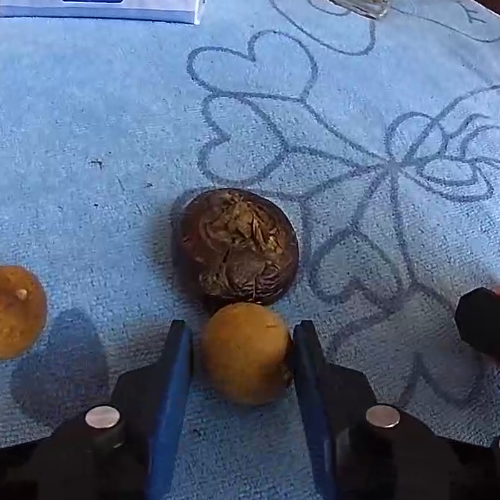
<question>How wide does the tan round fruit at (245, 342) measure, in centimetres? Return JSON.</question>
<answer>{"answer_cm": 2.3}</answer>
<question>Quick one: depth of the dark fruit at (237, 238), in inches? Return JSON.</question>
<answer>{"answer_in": 5.0}</answer>
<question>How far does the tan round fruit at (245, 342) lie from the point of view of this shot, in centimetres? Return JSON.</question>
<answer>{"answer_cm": 11.1}</answer>
